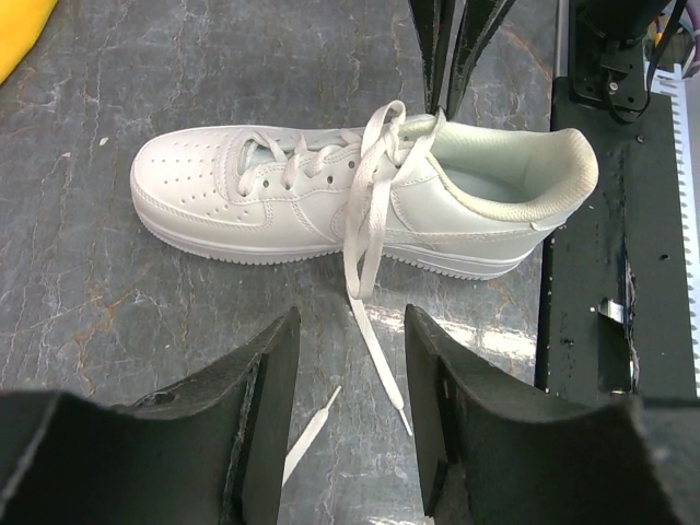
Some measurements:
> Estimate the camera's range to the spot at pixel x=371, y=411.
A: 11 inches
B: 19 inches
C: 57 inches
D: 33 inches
A: 11 inches
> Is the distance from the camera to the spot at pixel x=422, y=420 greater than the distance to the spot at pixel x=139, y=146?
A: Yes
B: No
B: No
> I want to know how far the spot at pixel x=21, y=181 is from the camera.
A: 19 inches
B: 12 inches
B: 12 inches
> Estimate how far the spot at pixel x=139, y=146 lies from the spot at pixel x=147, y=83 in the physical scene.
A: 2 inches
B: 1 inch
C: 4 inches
A: 2 inches
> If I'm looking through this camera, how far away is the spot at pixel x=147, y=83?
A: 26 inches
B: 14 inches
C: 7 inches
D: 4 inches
B: 14 inches
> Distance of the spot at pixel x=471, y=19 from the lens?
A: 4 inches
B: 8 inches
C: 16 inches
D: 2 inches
B: 8 inches
